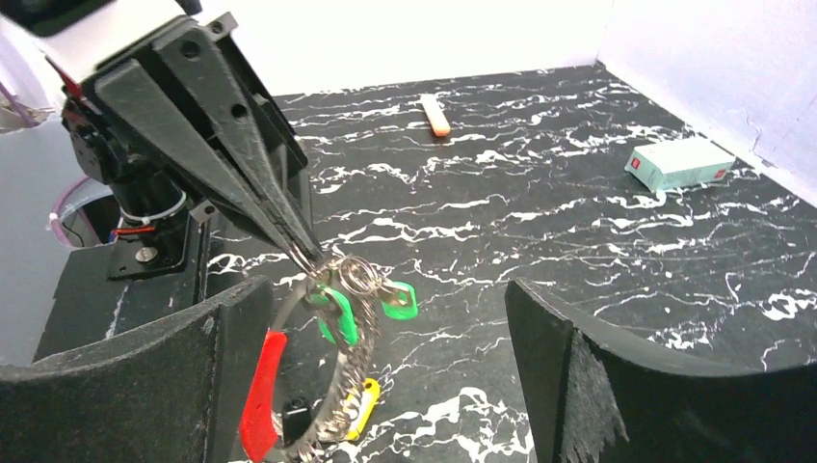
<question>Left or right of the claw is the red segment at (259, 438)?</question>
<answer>left</answer>
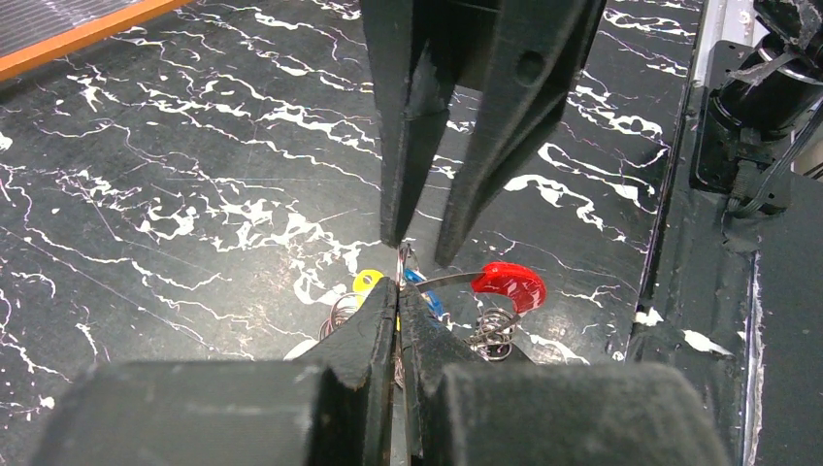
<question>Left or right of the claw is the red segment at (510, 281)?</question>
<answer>right</answer>
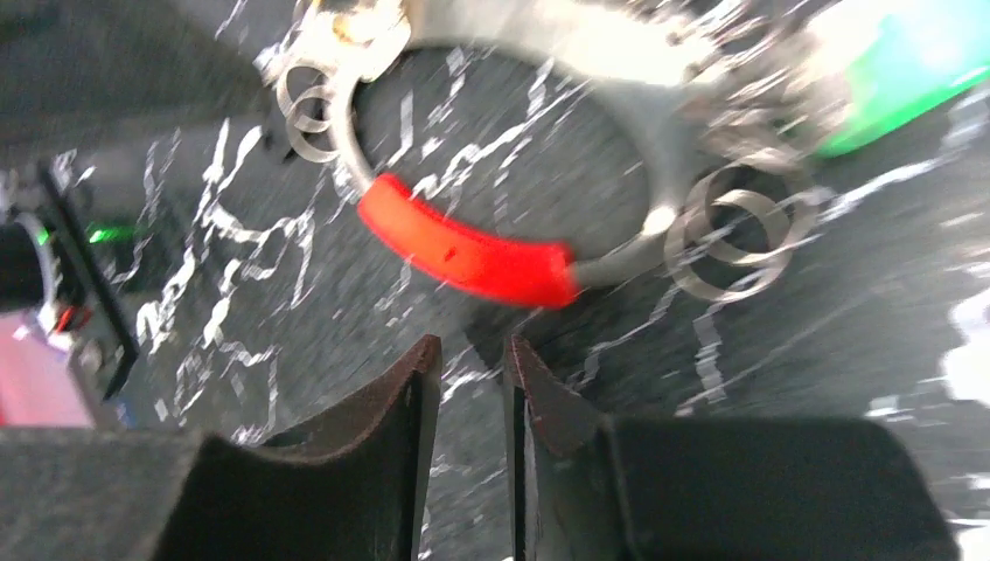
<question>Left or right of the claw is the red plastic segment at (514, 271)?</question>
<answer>right</answer>
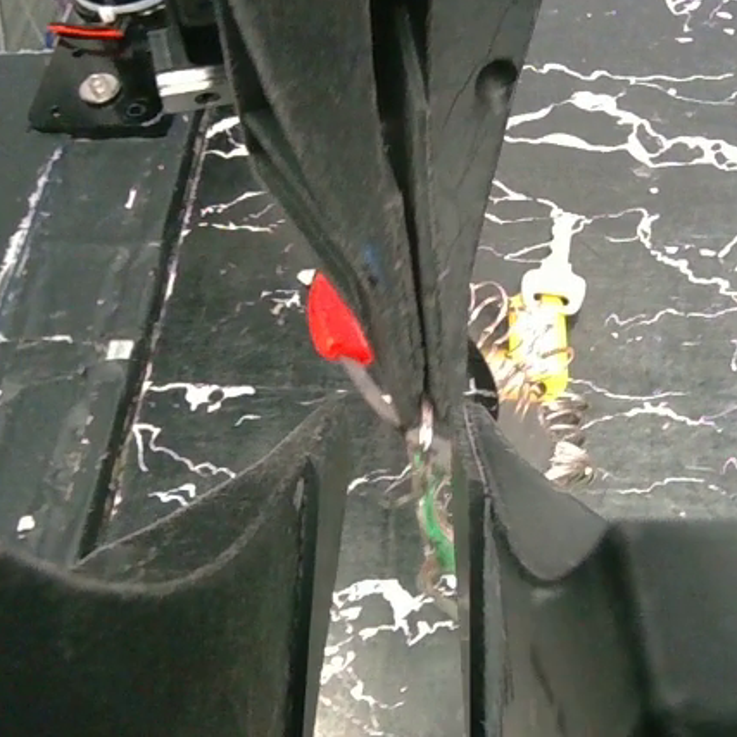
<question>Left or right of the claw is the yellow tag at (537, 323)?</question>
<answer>right</answer>
